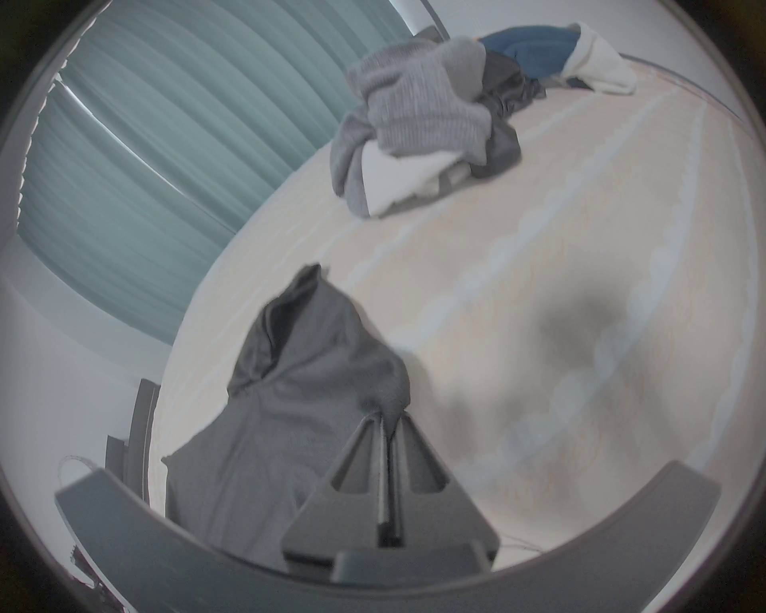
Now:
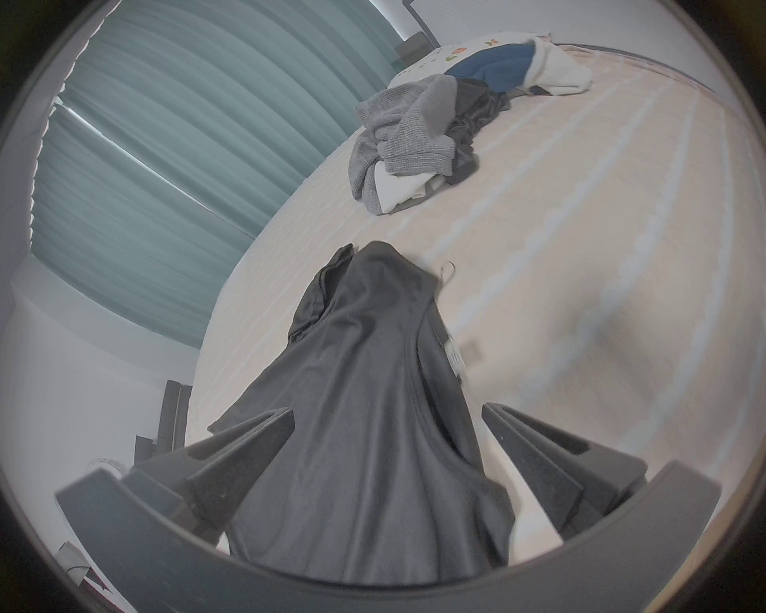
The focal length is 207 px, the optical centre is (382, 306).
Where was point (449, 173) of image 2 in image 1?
[482, 157]
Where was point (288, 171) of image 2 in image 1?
[279, 166]
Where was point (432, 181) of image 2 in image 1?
[451, 171]
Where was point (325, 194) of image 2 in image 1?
[307, 189]
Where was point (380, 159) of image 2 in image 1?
[371, 136]
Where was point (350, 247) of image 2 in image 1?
[315, 268]
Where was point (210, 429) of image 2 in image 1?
[164, 461]
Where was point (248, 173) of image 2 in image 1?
[235, 164]
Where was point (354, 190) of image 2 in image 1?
[336, 182]
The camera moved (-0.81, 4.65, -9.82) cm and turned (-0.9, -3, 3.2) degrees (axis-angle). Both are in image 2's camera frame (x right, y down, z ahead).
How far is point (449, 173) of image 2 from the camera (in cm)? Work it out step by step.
Same point in image 1: (482, 157)
Lens distortion: too large to triangulate
Depth ≈ 20.8 cm
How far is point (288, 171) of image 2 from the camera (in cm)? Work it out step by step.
Same point in image 1: (279, 166)
Lens distortion: too large to triangulate
Depth ≈ 114.1 cm
